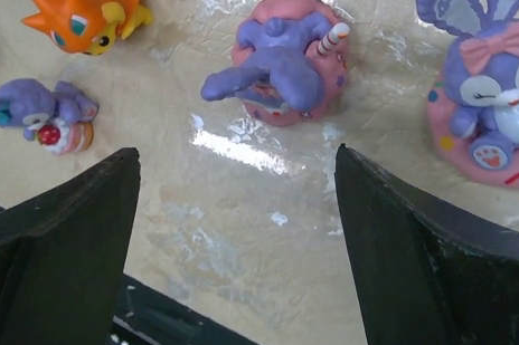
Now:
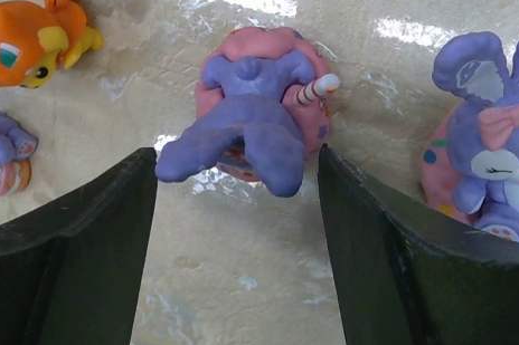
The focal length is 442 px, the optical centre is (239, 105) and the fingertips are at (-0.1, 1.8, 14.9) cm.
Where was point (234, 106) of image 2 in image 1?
[263, 54]
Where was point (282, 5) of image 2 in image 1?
out of view
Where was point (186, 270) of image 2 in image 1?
[226, 211]
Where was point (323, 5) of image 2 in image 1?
out of view
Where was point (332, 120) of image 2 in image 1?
[350, 73]
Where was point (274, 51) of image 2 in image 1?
[298, 13]
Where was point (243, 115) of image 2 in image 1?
[270, 59]
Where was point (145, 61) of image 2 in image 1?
[189, 32]
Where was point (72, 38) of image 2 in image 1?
[127, 13]
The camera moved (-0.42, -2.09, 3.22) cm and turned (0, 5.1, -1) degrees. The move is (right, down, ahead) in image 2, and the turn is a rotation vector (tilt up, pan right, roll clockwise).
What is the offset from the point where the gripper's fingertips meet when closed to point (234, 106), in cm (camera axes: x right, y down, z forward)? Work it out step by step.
Match in image 1: (263, 54)
Lens distortion: small
Corrected for the turn = (263, 54) rotated by (0, -5.1, 1) degrees = (225, 54)
Disparity in y = 54 - 106 = -52 px
Pixels from centre = 54 - 105 = -51 px
Depth = (focal length * move down - pixels from centre * move ahead) / disparity = (442 * (-2.09) - (-51) * 3.22) / (-52) = (-923.78 - (-164.22)) / (-52) = -759.56 / (-52) = 14.6 cm
Right of the camera = (x - centre x) * depth / focal length = (234 - 239) * 14.6 / 442 = -0.2 cm
Down from the camera = (y - centre y) * depth / focal length = (106 - 105) * 14.6 / 442 = 0.0 cm
From the fingertips = (right, down, depth) - fingertips = (-0.2, 0.0, 14.6) - (-0.1, 1.8, 14.9) = (-0.1, -1.8, -0.3) cm
Between the fingers? maybe
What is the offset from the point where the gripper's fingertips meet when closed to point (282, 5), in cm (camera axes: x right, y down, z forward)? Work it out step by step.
Match in image 1: out of view, so can't triangulate
Depth by eye: about 19.3 cm
Right of the camera = (x - centre x) * depth / focal length = (282 - 239) * 19.3 / 442 = 1.9 cm
Down from the camera = (y - centre y) * depth / focal length = (5 - 105) * 19.3 / 442 = -4.4 cm
From the fingertips = (right, down, depth) - fingertips = (1.9, -4.4, 19.3) - (-0.1, 1.8, 14.9) = (2.0, -6.2, 4.4) cm
Between the fingers? no
